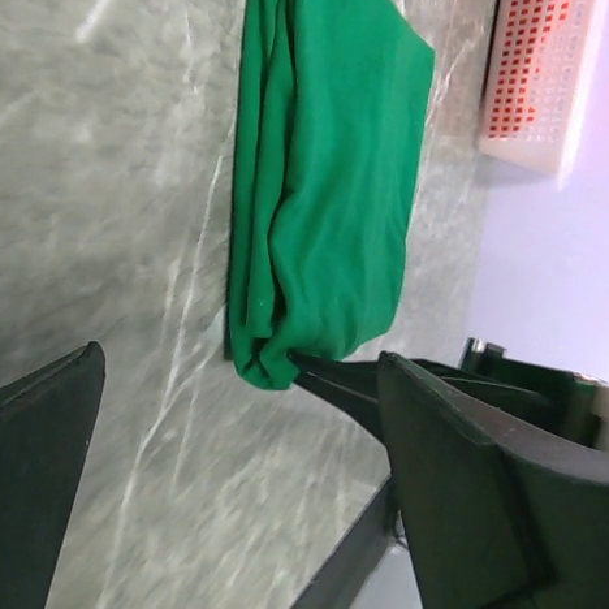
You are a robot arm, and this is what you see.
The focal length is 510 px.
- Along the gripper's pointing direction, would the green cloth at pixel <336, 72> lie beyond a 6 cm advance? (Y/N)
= Y
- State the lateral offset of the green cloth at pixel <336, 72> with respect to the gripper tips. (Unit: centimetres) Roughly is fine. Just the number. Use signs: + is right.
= +4
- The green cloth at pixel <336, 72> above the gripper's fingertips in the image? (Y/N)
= Y
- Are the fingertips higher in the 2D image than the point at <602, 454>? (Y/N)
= Y
